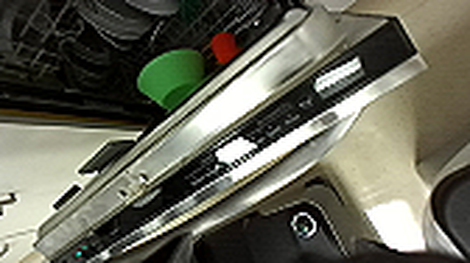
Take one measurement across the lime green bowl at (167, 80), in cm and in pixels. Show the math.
True size ≈ 17.0 cm
Edges: (151, 97), (197, 51)
Size in the image = √((197 − 151)² + (97 − 51)²) = 65 px
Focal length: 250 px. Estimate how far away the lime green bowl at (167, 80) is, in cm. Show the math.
Distance = focal length × true size / size in the image = 250 × 17.0 / 65 = 65.4 cm
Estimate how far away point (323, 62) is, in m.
0.224
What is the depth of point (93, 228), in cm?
35.7
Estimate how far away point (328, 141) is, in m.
0.278
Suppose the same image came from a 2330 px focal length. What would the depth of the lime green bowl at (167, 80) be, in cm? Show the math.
Distance = focal length × true size / size in the image = 2330 × 17.0 / 65 = 609.4 cm
